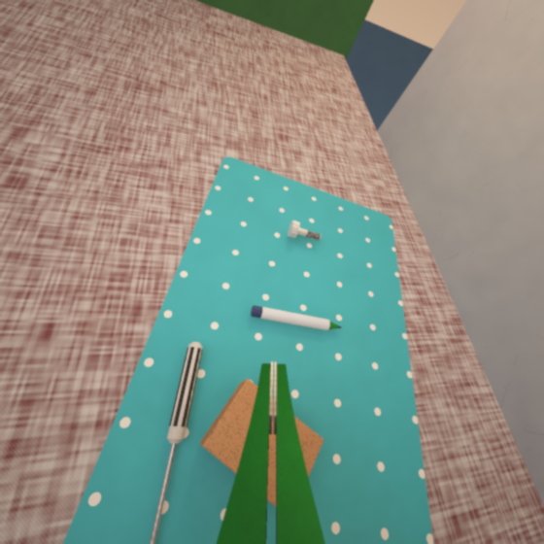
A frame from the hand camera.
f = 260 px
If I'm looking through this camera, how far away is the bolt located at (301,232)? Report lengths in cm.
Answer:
30.1 cm
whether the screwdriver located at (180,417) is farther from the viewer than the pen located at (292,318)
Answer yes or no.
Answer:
no
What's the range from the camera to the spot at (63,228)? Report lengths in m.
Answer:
0.233 m
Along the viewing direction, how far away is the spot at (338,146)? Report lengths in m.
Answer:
0.442 m
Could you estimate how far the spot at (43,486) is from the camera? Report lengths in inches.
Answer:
6.1 in
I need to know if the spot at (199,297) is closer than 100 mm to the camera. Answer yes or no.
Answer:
no
